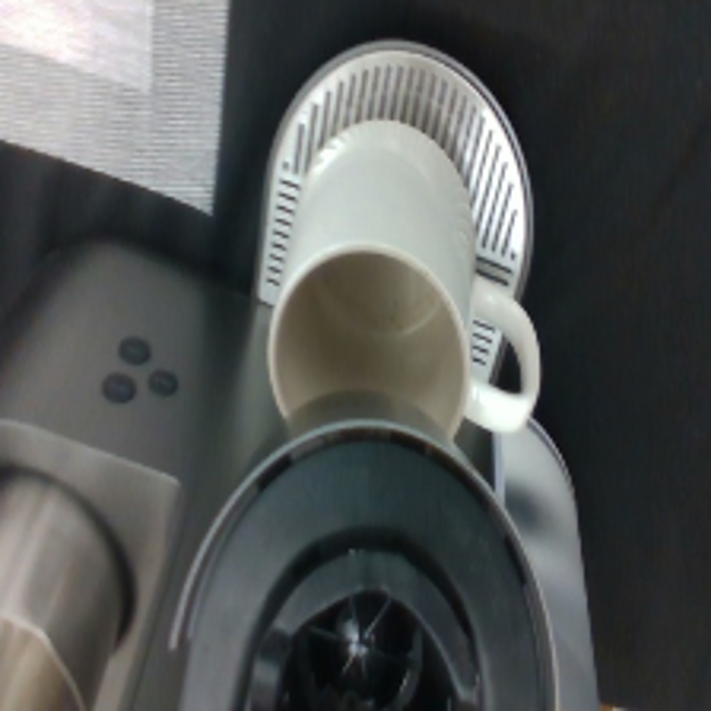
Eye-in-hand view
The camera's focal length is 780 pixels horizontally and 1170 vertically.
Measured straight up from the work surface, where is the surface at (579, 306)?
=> 0.0 cm
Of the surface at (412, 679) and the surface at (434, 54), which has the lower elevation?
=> the surface at (434, 54)
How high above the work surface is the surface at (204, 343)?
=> 5.9 cm
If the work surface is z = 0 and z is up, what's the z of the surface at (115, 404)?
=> 10.9 cm
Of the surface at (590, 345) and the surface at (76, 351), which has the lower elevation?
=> the surface at (590, 345)
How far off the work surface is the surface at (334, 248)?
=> 11.0 cm
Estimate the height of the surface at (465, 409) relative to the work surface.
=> 10.8 cm
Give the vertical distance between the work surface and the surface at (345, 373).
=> 5.8 cm
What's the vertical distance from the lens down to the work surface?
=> 40.5 cm
